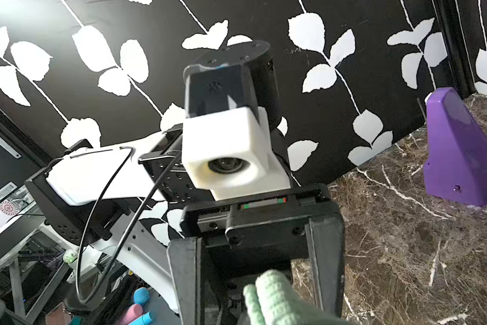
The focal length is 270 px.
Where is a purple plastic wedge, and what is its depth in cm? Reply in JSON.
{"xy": [461, 169], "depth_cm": 46.8}
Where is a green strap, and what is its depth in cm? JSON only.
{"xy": [288, 316], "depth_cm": 8.9}
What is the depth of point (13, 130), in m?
0.664
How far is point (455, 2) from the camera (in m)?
0.633
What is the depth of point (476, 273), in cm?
41.5
